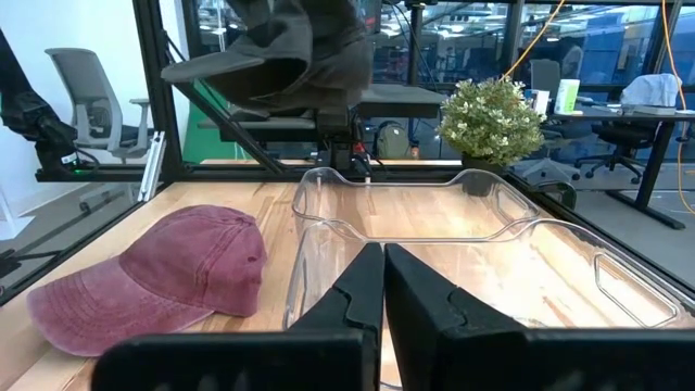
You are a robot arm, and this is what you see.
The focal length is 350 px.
* **the hat at pixel (185, 275) lateral offset from jaws:** 0.18 metres left
* **the hat at pixel (185, 275) approach depth from the gripper tips:** 0.21 metres
* **hand-cam up/down offset from the gripper's centerline to the hat at pixel (185, 275):** 0.14 metres down
